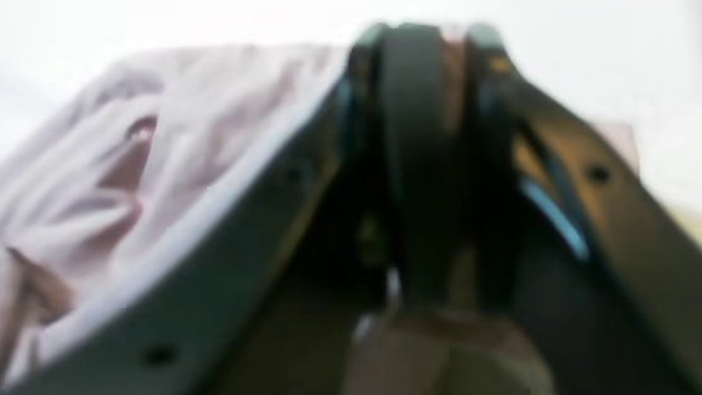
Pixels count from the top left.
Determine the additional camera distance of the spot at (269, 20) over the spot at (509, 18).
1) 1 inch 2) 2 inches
2
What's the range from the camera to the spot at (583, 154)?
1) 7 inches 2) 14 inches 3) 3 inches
3
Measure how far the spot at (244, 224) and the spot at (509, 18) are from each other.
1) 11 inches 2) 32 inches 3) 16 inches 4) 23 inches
1
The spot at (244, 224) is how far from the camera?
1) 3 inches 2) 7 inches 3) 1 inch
1
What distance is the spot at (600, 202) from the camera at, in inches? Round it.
3 inches
